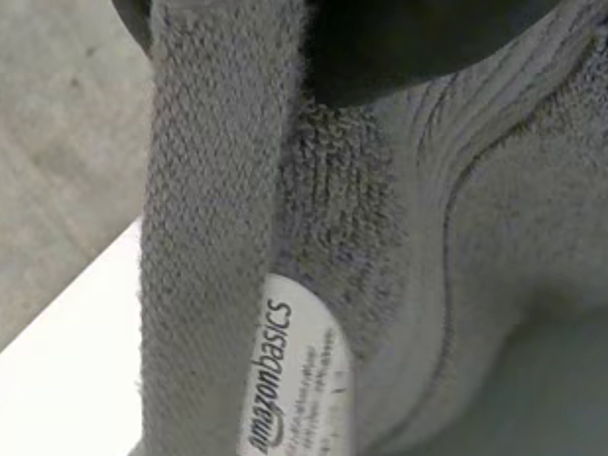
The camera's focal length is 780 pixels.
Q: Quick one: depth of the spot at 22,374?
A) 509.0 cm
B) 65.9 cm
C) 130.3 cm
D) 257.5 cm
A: B) 65.9 cm
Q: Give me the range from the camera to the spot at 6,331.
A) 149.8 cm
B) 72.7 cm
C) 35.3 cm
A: B) 72.7 cm
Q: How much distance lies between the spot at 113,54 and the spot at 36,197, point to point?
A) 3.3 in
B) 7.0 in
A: B) 7.0 in
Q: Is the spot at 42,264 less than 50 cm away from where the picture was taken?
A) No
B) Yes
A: A) No
